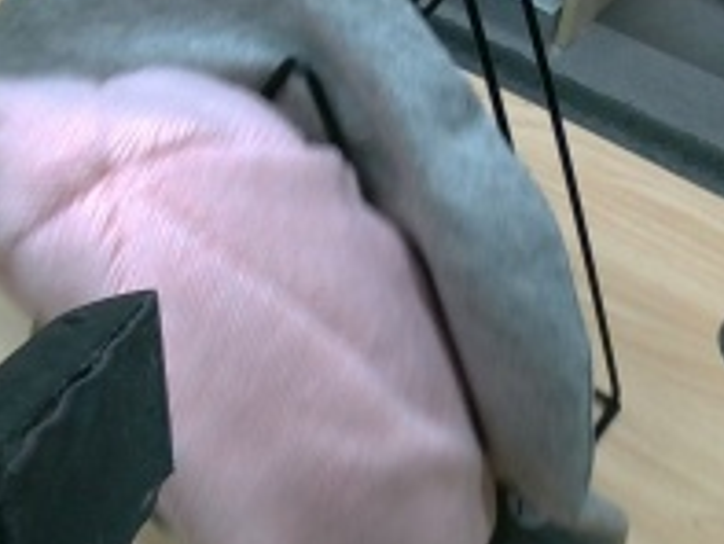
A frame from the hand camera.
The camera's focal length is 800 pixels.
> Where in the image can you see the pink beanie?
[266, 391]
> Is the separation between the spot at pixel [207, 424] and the camera under 7 centimetres?
no
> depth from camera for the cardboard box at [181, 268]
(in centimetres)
There isn't a cardboard box in this view.
